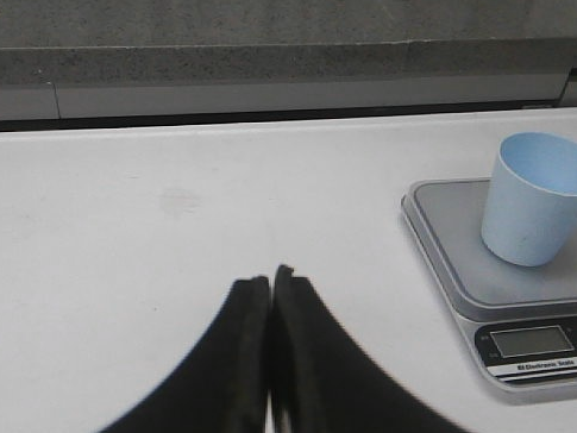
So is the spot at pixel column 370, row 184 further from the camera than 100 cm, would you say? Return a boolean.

False

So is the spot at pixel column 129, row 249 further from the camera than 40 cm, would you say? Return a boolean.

True

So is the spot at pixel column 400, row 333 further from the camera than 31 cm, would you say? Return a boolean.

True

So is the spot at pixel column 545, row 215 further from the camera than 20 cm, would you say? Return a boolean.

True

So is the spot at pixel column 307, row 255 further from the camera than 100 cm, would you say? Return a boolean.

False

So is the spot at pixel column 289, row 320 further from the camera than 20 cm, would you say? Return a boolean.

False

